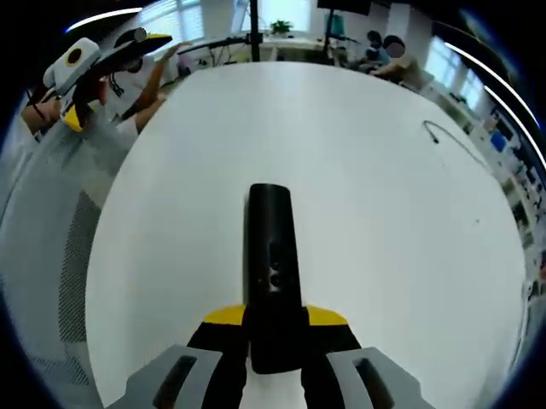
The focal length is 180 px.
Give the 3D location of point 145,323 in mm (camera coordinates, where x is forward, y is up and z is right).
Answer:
(108, -91, -111)

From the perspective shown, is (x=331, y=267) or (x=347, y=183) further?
(x=347, y=183)

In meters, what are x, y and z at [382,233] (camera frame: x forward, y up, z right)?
(0.152, -0.014, 0.106)

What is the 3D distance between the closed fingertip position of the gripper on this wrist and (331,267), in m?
0.041

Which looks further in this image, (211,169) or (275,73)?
(275,73)

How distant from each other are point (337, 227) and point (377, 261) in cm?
4.9

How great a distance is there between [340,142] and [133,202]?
27.5 centimetres

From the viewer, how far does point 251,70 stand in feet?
1.315

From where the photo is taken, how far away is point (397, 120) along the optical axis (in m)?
0.278

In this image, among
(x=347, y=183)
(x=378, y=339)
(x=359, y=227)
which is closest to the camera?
(x=378, y=339)

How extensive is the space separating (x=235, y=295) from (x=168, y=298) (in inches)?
2.32

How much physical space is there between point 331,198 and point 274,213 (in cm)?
6.6

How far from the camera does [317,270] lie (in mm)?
137

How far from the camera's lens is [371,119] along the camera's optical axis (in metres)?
0.261

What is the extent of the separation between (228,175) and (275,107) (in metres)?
0.167

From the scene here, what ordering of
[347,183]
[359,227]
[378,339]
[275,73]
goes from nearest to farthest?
1. [378,339]
2. [359,227]
3. [347,183]
4. [275,73]

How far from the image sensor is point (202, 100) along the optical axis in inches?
11.32

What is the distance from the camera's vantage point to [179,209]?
163 mm

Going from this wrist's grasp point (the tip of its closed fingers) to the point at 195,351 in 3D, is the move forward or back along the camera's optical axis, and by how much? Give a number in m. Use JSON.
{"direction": "back", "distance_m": 0.075}

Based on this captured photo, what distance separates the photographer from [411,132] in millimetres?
260

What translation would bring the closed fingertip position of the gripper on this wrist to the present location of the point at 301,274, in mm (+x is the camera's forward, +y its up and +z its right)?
(8, 12, 11)

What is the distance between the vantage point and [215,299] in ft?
0.409

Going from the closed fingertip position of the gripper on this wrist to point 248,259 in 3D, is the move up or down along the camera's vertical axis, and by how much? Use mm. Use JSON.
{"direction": "up", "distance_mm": 26}

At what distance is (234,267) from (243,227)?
3.7 cm

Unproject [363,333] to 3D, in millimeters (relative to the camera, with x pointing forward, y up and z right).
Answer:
(110, -91, 72)

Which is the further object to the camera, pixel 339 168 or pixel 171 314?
pixel 339 168

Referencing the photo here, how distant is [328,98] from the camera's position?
293 millimetres
